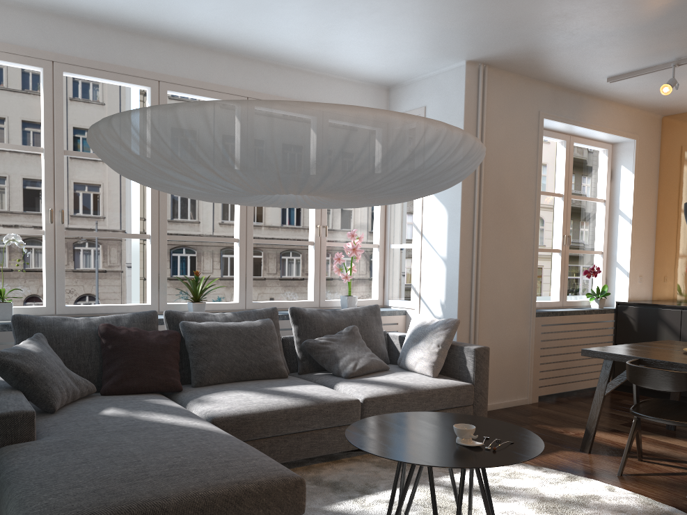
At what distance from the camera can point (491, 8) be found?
3.89m

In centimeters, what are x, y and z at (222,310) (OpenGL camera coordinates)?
(-94, -41, -476)

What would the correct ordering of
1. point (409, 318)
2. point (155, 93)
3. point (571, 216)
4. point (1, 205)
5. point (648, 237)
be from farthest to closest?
point (1, 205), point (571, 216), point (648, 237), point (409, 318), point (155, 93)

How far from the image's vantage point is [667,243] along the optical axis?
6357 millimetres

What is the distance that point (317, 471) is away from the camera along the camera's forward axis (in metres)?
3.46

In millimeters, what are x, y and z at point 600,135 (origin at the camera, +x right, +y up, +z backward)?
(2475, 1171, -6024)

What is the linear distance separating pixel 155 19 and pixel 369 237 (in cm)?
5039

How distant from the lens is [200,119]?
1.73 meters

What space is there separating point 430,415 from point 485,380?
4.50 feet

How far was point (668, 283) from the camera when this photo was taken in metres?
6.33

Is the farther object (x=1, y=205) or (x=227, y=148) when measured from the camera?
(x=1, y=205)

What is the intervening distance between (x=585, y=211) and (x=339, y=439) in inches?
2010

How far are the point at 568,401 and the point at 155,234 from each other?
12.6 ft

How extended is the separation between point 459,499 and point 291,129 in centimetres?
162

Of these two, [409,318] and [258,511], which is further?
[409,318]

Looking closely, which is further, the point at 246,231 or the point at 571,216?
the point at 571,216

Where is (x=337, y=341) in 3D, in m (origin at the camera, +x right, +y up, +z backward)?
(-0.04, -0.60, -4.36)

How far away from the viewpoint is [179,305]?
4.55 m

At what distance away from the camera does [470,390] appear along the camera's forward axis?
4131mm

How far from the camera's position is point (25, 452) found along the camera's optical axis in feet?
7.88

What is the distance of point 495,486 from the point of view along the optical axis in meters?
3.26

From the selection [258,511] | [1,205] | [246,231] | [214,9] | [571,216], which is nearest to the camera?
[258,511]

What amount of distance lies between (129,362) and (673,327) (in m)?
4.72
